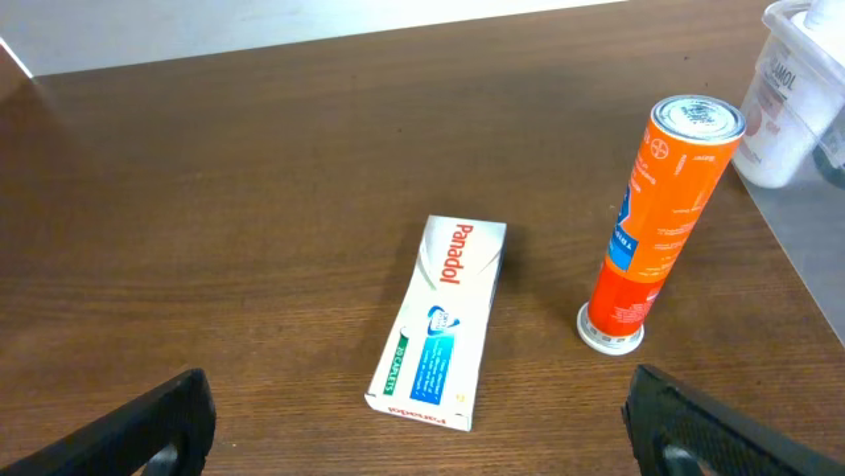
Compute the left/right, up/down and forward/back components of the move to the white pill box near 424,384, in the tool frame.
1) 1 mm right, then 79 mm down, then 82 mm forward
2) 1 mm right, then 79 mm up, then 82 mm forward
1
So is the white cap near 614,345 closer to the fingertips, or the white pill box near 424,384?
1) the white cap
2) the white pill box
2
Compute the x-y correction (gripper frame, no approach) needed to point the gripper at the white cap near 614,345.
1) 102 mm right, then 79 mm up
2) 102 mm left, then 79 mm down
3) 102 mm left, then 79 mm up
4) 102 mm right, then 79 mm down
4
